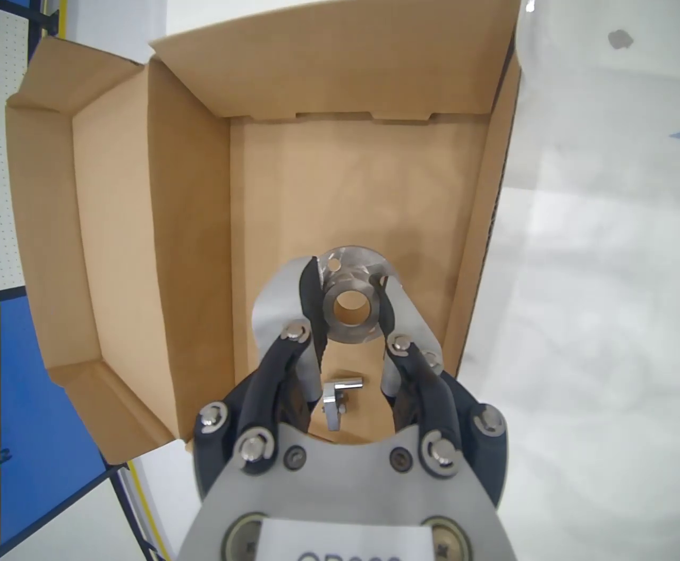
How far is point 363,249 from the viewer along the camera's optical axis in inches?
5.39

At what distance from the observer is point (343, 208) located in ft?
0.625

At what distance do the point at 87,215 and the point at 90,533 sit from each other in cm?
222.8

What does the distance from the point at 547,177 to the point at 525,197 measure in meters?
0.016

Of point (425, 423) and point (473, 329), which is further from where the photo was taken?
point (473, 329)

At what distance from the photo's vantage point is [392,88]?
0.155 metres

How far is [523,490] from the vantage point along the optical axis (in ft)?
0.642

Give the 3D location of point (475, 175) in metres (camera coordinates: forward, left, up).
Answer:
(0.157, -0.089, 0.068)

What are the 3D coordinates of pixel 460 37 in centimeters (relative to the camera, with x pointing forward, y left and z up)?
(11.6, -6.2, 12.1)

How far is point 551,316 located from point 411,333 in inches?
5.05

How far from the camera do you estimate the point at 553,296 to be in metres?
0.158

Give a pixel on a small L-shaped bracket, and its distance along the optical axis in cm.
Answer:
[336, 396], 22.0 cm

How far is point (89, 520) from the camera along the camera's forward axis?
1283mm

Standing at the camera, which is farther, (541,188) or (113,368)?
(113,368)

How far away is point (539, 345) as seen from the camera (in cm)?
16.7

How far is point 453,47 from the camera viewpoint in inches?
4.75

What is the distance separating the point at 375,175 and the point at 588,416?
0.752ft
